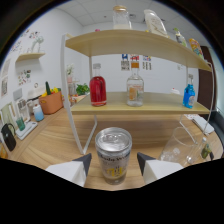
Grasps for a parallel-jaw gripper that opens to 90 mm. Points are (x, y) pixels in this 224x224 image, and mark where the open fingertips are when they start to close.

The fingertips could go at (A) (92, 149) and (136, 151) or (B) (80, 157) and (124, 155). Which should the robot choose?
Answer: A

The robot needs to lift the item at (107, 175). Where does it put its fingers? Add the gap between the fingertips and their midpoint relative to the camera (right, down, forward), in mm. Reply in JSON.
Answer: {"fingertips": [[91, 150], [136, 149]], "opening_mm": 76, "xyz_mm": [3, 63, 134]}

